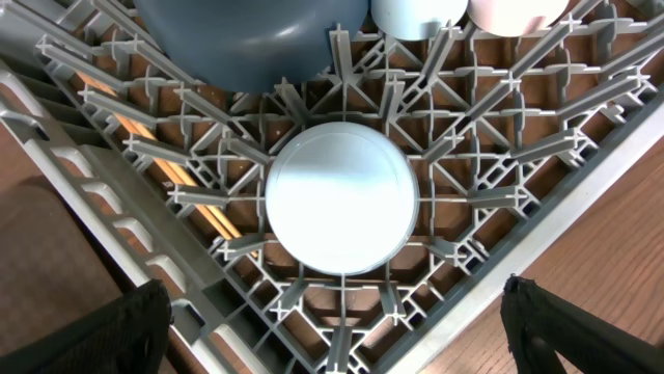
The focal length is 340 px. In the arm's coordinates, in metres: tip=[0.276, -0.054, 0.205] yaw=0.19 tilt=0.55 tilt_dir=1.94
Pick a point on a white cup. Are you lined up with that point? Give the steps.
White cup: at (505, 17)
Spot straight below the gripper: (351, 260)
Offset right in the image ≈ 0.115 m
Offset up in the image ≈ 0.176 m
Image right, in the arm's axes = (cos(yaw), sin(yaw)) = (cos(0.19), sin(0.19)) = (0.982, 0.189)
Image up, in the arm's axes = (-sin(yaw), cos(yaw)) = (-0.189, 0.982)
Move = offset right * image right + offset up * image up = 0.115 * (0.982, 0.189) + 0.176 * (-0.189, 0.982) = (0.080, 0.195) m
New position = tip + move = (0.276, -0.054) + (0.080, 0.195) = (0.356, 0.141) m
Length of the move = sqrt(0.080^2 + 0.195^2) = 0.211 m
Lined up (within 0.02 m)? 0.211 >= 0.02, so no
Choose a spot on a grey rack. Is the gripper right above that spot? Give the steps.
Grey rack: at (65, 130)
Spot straight below the gripper: (351, 260)
Offset right in the image ≈ -0.247 m
Offset up in the image ≈ 0.103 m
Image right, in the arm's axes = (cos(yaw), sin(yaw)) = (cos(0.19), sin(0.19)) = (0.982, 0.189)
Image up, in the arm's axes = (-sin(yaw), cos(yaw)) = (-0.189, 0.982)
Move = offset right * image right + offset up * image up = -0.247 * (0.982, 0.189) + 0.103 * (-0.189, 0.982) = (-0.262, 0.054) m
New position = tip + move = (0.276, -0.054) + (-0.262, 0.054) = (0.014, 0.000) m
Length of the move = sqrt((-0.262)^2 + 0.054^2) = 0.268 m
Lined up (within 0.02 m)? 0.268 >= 0.02, so no
